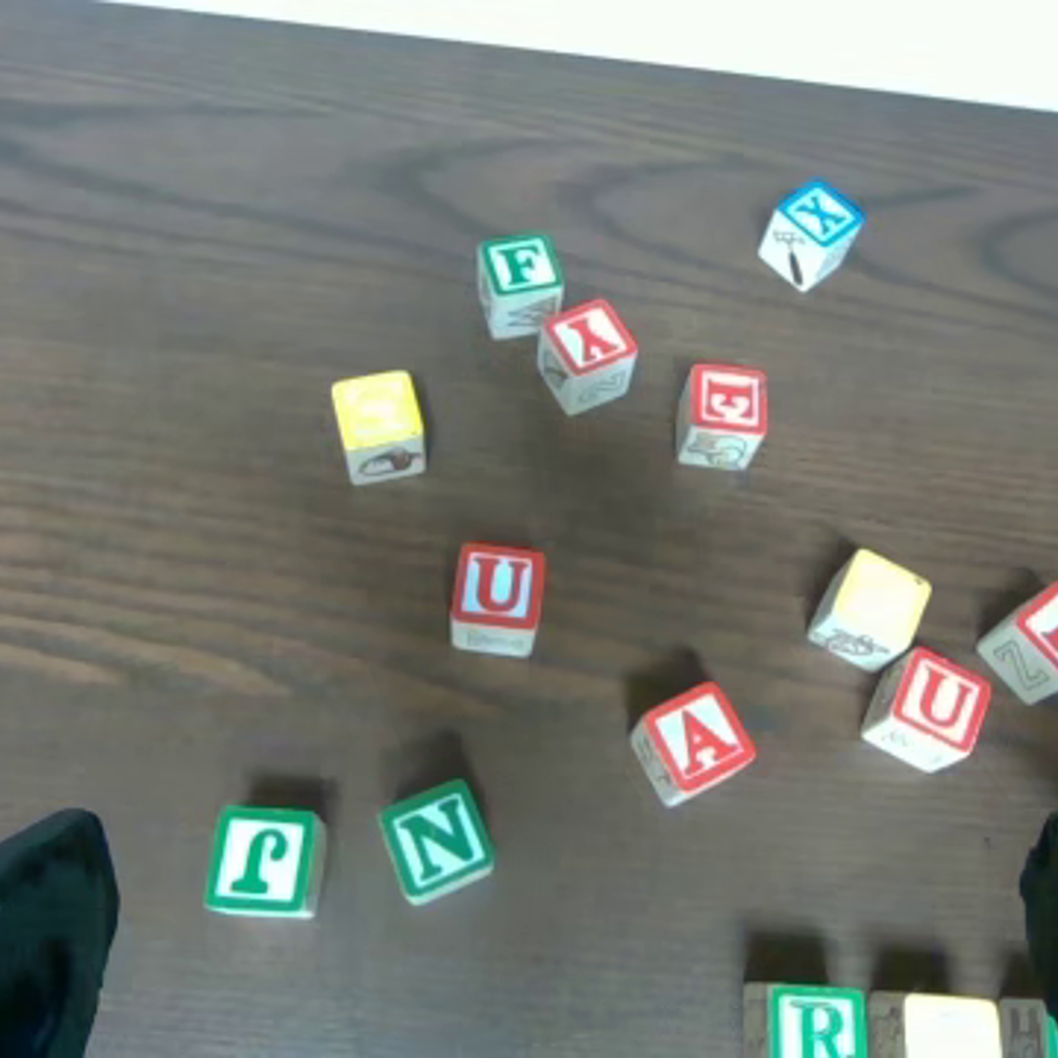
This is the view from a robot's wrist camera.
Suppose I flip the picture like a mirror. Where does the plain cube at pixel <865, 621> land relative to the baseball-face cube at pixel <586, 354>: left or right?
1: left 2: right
1

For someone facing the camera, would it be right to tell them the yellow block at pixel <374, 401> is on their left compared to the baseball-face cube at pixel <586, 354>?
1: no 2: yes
1

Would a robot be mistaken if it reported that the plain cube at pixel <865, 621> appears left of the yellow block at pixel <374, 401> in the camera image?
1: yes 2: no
1

